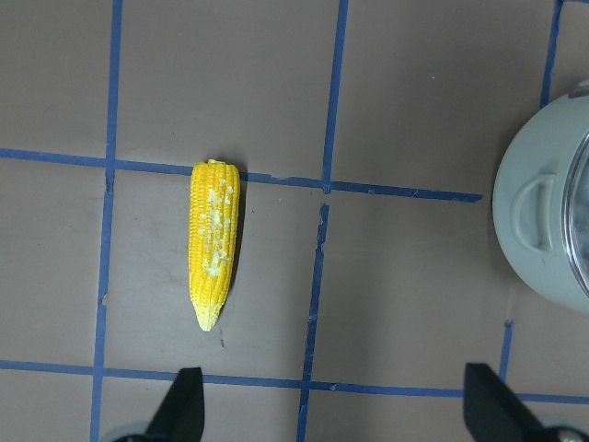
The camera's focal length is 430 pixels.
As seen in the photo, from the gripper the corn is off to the left.
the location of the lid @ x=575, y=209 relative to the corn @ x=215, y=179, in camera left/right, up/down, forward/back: 0.328 m right, 0.033 m down and 0.071 m back
